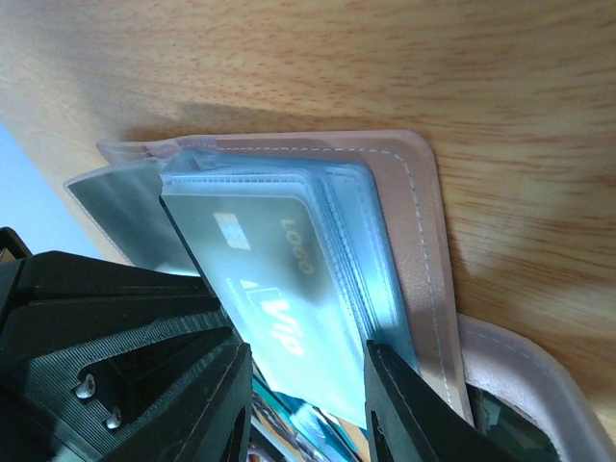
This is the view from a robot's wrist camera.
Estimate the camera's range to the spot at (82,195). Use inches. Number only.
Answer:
6
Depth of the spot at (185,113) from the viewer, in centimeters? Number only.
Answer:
11
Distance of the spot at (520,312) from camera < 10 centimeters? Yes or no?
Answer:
Yes
